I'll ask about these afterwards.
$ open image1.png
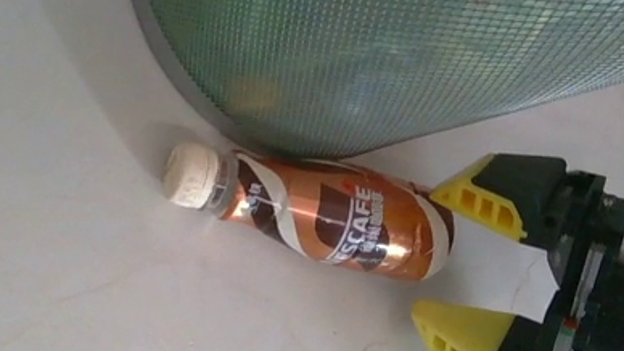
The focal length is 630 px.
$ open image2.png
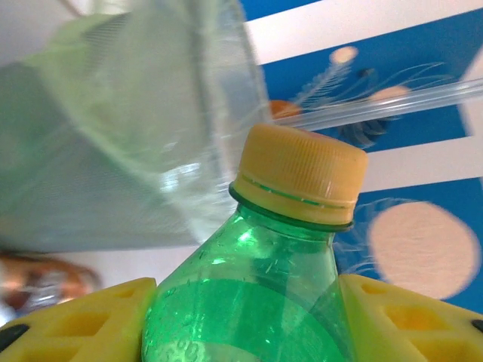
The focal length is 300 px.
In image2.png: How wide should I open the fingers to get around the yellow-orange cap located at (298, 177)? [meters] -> 0.022
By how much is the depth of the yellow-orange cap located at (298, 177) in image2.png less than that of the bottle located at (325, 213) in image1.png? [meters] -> 0.256
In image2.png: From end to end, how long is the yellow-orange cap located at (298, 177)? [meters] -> 0.033
